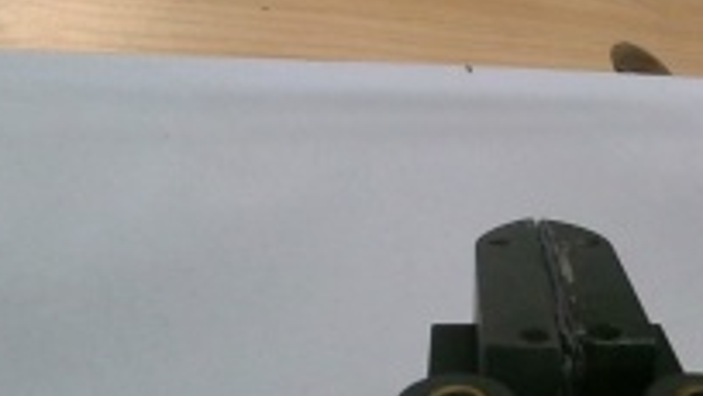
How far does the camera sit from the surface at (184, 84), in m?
Roughly 0.216 m from the viewpoint.
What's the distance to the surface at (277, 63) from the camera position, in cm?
Around 23.6 cm.
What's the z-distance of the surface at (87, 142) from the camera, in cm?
Roughly 19.2 cm.
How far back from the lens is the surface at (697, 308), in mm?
Approximately 251 mm.
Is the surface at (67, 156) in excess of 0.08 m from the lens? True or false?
True
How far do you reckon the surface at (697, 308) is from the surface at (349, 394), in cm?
Estimated: 14.5 cm.
